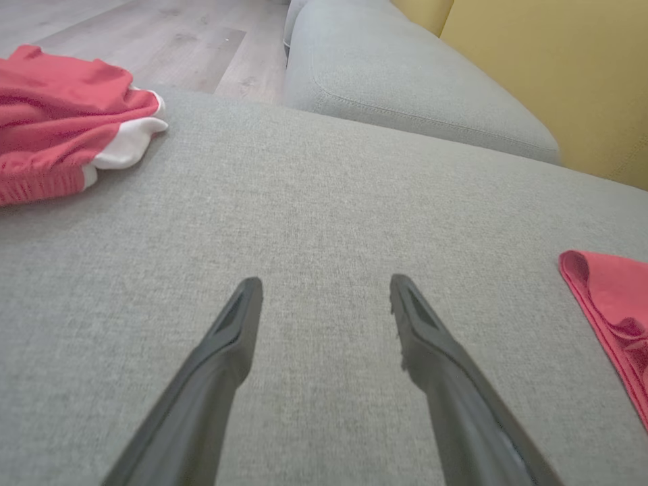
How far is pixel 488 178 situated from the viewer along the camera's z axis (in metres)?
0.335

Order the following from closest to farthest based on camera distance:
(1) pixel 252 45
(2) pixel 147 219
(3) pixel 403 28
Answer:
(2) pixel 147 219 < (3) pixel 403 28 < (1) pixel 252 45

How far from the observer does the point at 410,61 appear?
0.737 meters

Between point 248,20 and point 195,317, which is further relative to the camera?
point 248,20

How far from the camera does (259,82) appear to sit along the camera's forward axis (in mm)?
1489

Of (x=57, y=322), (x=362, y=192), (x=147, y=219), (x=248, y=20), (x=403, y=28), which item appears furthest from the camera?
(x=248, y=20)

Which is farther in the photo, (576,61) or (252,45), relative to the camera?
(252,45)

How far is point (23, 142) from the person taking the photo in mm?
173

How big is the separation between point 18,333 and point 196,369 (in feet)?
0.393

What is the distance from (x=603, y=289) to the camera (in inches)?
8.58

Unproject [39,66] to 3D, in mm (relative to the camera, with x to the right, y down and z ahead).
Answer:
(-234, -146, 265)

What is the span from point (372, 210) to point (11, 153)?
0.213m

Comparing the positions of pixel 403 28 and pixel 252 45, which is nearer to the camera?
pixel 403 28

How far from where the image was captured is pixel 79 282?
155 mm

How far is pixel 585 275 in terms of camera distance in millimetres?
231

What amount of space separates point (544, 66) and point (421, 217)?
86.8 cm

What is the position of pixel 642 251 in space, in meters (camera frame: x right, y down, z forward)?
(0.300, 0.008, 0.299)

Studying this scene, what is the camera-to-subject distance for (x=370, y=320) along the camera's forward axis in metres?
0.175

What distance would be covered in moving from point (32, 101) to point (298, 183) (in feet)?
0.549

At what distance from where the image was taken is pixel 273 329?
15.9 centimetres

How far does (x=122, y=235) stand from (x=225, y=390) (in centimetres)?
14.4

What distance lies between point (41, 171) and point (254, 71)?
63.62 inches

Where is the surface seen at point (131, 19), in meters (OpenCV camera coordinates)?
(-1.034, -1.204, 1.766)
